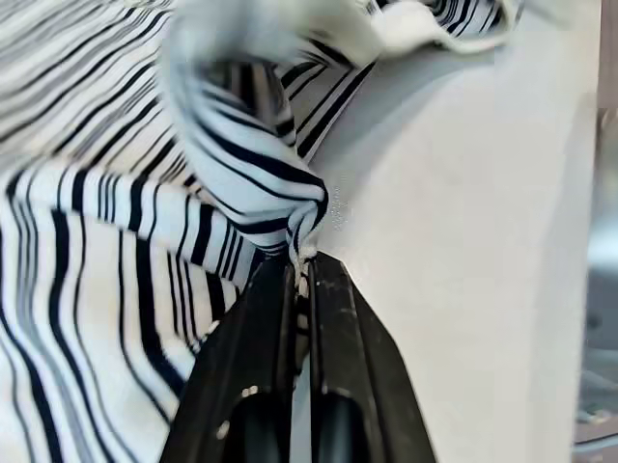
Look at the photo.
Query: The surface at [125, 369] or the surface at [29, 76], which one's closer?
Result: The surface at [125, 369].
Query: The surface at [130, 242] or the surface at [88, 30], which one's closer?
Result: The surface at [130, 242].
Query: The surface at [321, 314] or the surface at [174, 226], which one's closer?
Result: The surface at [321, 314].
